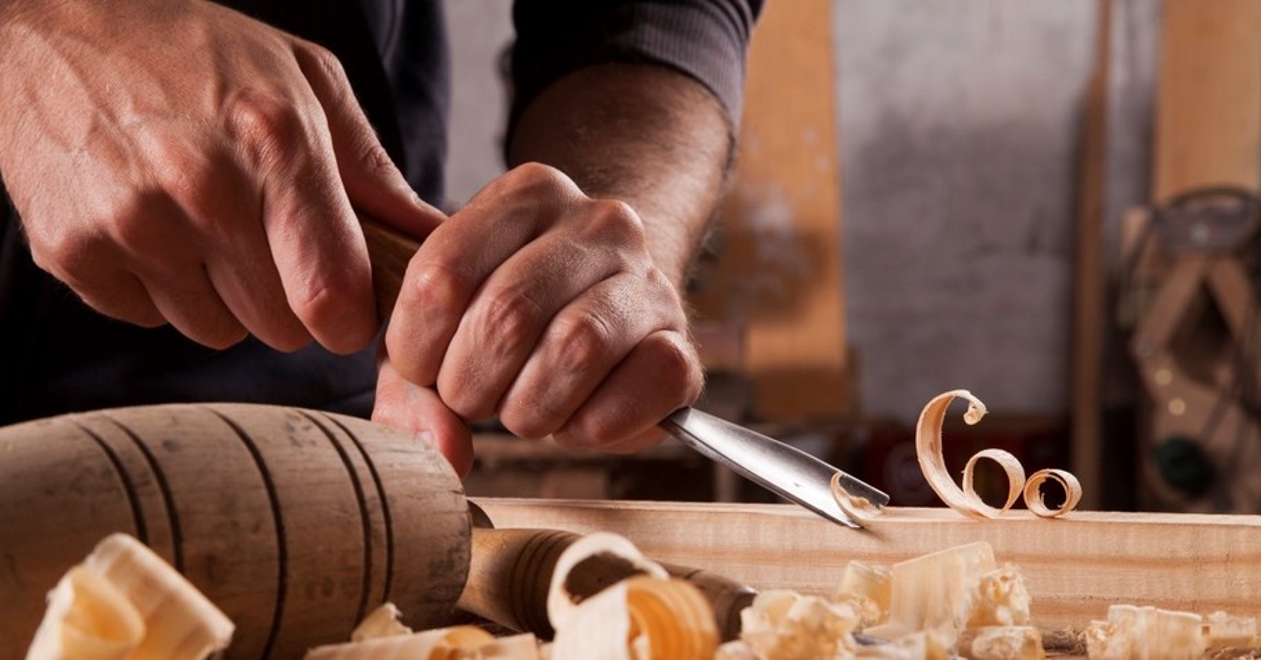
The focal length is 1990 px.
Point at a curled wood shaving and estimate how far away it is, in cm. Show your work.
Location: (993, 454)
Endpoints: (916, 435), (1070, 509)
Apparent size = sqrt((1070 - 916)^2 + (509 - 435)^2) = 171 px
Real size ≈ 4.9 cm
Distance from the camera = focal length * real size / apparent size = 1990 * 4.9 / 171 = 57.0 cm
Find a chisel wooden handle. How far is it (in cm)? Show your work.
Location: (387, 260)
Endpoints: (383, 223), (389, 316)
Apparent size = sqrt((389 - 383)^2 + (316 - 223)^2) = 93 px
Real size ≈ 2.8 cm
Distance from the camera = focal length * real size / apparent size = 1990 * 2.8 / 93 = 59.9 cm
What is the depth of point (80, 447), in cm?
46.0
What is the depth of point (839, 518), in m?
0.56
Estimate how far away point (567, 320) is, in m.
0.59
